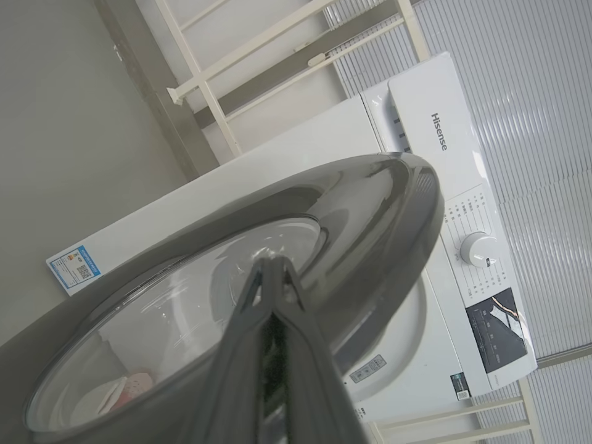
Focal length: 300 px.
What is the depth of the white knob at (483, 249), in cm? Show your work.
Actual size: about 5.4 cm
Edges: (460, 249), (497, 249)
Size in the image = 497 - 460 = 37 px
Depth = focal length * actual size / size in the image = 300 * 5.4 / 37 = 43.8 cm
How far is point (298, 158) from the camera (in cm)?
43.6
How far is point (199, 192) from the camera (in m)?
0.480
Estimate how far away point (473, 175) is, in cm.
43.8
